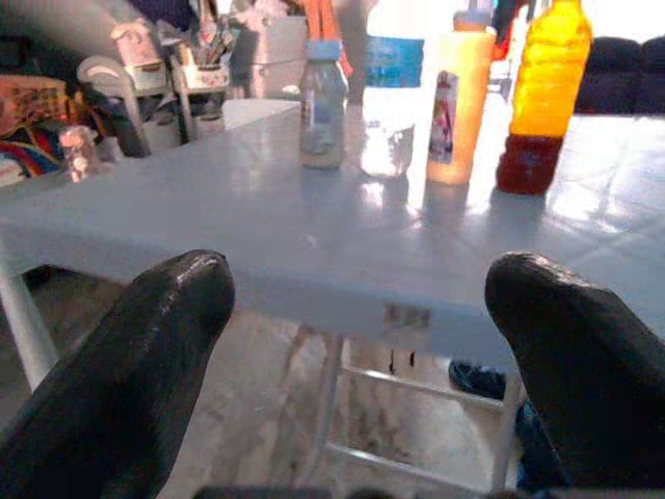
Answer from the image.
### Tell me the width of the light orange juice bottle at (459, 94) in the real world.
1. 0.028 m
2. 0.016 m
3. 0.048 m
3

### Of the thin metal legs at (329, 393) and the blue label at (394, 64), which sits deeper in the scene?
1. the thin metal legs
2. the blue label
1

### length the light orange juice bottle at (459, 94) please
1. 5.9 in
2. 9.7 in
1

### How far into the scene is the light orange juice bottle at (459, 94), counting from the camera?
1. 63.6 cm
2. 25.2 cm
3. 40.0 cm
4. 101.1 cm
3

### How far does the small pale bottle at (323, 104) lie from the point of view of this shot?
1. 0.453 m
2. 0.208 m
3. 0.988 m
1

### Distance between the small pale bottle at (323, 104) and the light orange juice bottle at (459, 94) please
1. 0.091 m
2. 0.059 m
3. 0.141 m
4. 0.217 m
3

